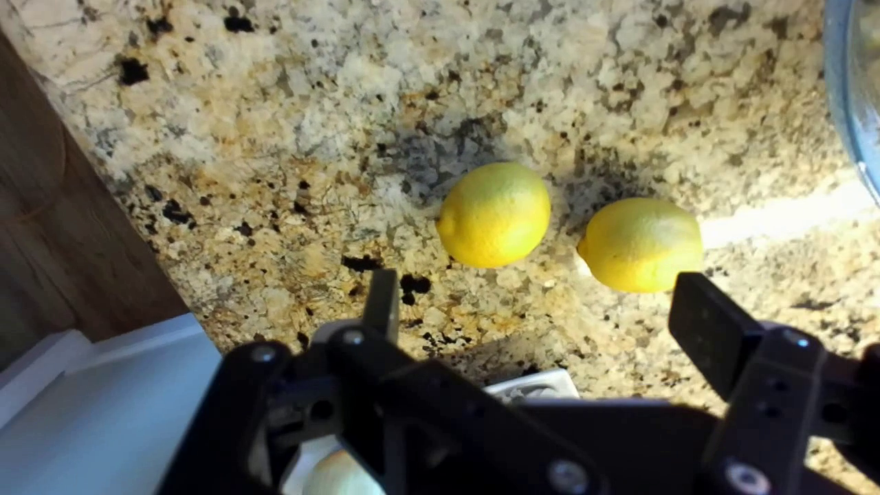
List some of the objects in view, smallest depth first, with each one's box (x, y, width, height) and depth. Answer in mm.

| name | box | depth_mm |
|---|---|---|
| yellow lemon | [436, 162, 115, 106] | 276 |
| yellow lemon | [577, 198, 126, 95] | 287 |

